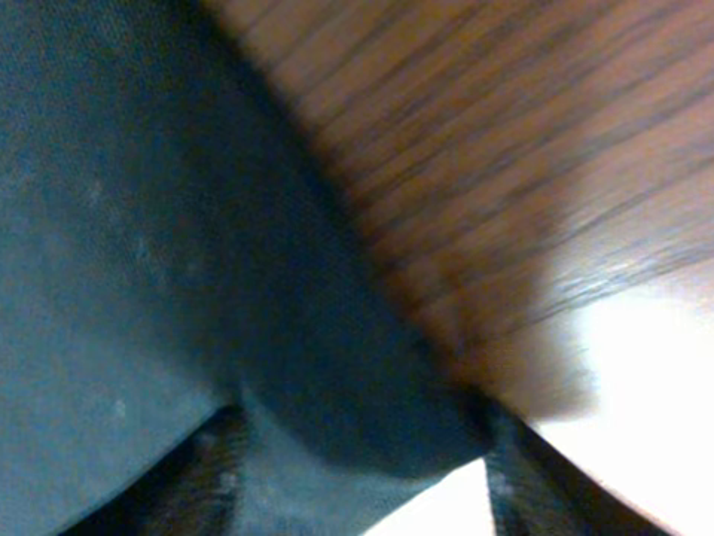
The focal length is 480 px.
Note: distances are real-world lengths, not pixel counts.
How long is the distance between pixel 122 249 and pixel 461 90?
2.64 inches

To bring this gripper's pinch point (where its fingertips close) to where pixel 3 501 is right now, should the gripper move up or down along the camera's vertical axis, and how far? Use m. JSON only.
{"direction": "down", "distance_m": 0.032}

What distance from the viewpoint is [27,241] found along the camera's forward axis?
0.312ft

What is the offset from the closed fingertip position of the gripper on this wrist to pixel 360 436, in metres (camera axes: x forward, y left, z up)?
(0.003, -0.001, 0.000)

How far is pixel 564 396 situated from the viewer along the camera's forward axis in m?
0.089

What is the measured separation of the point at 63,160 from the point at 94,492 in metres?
0.092

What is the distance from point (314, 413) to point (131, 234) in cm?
5.0

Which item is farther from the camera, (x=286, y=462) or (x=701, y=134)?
(x=286, y=462)

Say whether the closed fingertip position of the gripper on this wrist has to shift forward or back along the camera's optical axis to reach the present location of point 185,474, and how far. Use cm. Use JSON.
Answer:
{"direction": "back", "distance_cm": 2.8}

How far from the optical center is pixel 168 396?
10.6 centimetres

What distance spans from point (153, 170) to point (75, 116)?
0.051ft

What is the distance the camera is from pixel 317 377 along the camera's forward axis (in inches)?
3.75

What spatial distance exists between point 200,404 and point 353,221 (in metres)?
0.056

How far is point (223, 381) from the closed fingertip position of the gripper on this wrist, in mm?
30

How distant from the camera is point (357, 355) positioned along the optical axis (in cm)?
9.2

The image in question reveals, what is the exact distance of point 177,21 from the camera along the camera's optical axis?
7.2 cm

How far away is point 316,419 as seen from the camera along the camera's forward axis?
0.324 feet

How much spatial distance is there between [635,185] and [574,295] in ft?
0.065

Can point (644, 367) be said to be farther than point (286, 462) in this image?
No

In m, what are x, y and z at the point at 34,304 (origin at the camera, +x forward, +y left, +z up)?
(0.102, 0.068, -0.008)

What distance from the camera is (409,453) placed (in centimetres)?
9.8

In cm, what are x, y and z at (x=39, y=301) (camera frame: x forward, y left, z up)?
(10.2, 6.7, -0.7)

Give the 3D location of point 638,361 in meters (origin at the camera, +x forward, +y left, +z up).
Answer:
(0.083, -0.049, -0.016)

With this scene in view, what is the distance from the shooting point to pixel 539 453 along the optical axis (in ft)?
0.233

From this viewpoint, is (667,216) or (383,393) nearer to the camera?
(667,216)
